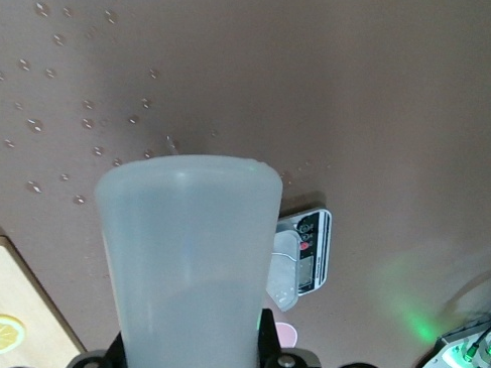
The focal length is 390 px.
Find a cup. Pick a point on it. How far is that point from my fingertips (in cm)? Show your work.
Where the fingertips would meet: pixel (201, 327), depth ~ 16.4 cm
Cup: pixel (190, 219), depth ~ 12.4 cm
Ahead = object depth - fingertip depth = 12.4 - 16.4 = -4.0 cm
Right of the fingertips ~ -0.1 cm
Down from the fingertips ~ -4.9 cm
Straight-line distance = sqrt(ahead**2 + right**2 + down**2) = sqrt((-4.0)**2 + (-0.1)**2 + (-4.9)**2) = 6.3 cm
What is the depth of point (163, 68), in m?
0.35
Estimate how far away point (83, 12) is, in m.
0.30
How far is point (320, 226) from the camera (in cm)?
49.1
